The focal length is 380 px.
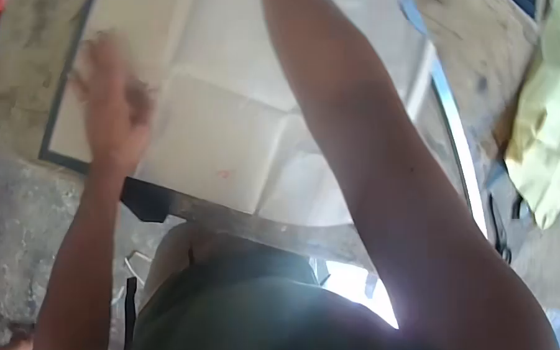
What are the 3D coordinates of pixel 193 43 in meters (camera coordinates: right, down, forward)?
(-0.112, -0.177, 0.482)

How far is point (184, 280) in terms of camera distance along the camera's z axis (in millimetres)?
581

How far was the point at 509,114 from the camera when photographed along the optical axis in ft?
2.19

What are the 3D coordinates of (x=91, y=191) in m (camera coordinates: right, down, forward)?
(-0.220, 0.023, 0.411)

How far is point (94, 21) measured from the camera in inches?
17.06

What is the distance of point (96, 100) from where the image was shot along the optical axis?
1.383 ft

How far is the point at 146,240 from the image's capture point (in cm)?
142.5

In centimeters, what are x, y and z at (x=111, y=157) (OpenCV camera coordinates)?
(-19.7, -1.9, 41.8)

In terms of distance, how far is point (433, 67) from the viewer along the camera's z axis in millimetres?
586

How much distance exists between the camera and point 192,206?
529 mm

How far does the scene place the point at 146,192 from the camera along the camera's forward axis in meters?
0.51

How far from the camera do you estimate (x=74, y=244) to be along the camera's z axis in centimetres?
38.2
